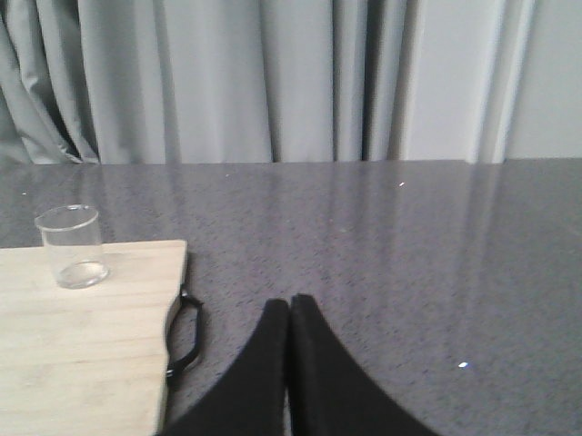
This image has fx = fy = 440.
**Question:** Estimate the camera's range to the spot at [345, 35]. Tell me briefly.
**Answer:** About 719 mm from the camera.

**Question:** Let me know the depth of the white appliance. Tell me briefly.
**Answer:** This image doesn't seem to have a white appliance in it.

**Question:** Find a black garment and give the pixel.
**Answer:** I can't answer that: there isn't a black garment in the photo.

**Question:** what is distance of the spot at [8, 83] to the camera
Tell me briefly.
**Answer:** Approximately 687 mm.

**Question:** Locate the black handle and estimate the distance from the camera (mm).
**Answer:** [185, 334], 363 mm

